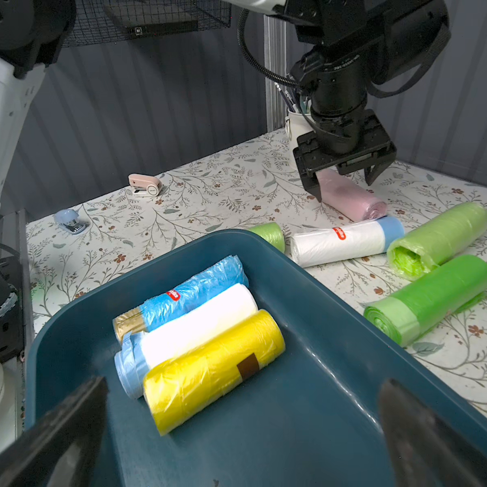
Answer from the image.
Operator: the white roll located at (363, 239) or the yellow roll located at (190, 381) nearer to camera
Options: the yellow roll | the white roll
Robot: the yellow roll
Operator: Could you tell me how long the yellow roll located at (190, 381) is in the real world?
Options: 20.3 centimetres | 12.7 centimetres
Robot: 12.7 centimetres
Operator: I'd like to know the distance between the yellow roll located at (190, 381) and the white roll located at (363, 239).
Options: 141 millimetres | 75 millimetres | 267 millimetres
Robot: 267 millimetres
